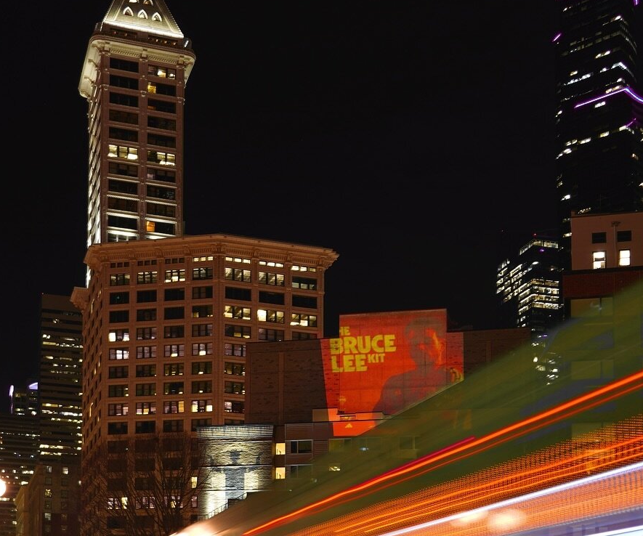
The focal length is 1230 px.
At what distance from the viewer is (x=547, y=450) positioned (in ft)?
54.4

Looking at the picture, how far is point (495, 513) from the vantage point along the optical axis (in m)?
17.5

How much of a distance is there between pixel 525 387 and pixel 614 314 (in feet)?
77.7

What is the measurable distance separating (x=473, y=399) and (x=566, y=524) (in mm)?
38396

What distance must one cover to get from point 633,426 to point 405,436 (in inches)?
618

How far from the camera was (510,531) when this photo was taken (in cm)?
1683

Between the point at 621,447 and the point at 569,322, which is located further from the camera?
the point at 569,322

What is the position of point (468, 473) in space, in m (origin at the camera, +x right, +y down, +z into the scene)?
(2.31, 3.24, 19.17)

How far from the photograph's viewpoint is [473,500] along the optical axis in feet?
60.7

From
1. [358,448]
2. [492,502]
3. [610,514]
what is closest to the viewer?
[610,514]

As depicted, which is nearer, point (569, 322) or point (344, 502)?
point (344, 502)

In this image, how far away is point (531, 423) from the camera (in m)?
17.7

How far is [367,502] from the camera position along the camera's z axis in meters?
23.4

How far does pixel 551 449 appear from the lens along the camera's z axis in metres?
16.5

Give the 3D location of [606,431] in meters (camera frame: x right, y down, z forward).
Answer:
(3.46, 1.98, 14.83)

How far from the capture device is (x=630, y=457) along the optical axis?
13845 millimetres

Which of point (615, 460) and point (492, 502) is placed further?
point (492, 502)

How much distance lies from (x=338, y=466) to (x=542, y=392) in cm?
662

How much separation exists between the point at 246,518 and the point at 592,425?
21.8m

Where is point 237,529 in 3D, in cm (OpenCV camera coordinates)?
(-251, 781, 3637)

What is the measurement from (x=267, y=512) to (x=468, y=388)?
37.3 metres

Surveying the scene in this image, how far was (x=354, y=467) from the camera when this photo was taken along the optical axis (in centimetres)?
2593

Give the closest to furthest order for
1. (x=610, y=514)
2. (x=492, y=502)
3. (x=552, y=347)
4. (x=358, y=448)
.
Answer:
(x=610, y=514)
(x=492, y=502)
(x=358, y=448)
(x=552, y=347)
